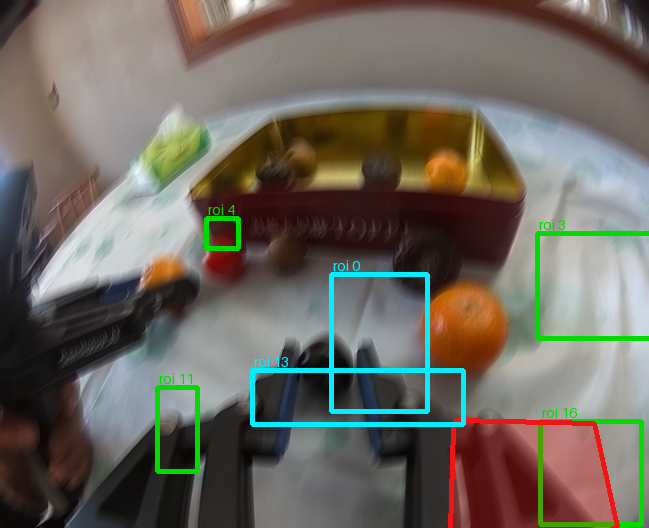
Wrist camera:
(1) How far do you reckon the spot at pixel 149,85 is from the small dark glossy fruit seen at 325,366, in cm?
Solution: About 129.4cm.
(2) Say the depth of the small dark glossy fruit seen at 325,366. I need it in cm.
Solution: About 10.6cm.
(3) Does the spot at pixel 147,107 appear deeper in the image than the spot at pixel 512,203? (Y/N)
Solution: Y.
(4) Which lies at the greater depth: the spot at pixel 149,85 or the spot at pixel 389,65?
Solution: The spot at pixel 149,85.
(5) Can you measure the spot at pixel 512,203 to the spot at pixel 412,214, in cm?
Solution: About 5.7cm.
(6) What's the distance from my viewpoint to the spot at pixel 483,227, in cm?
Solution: About 13.0cm.
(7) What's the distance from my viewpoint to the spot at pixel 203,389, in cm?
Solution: About 12.9cm.
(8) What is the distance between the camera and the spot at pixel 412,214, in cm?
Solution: About 14.1cm.
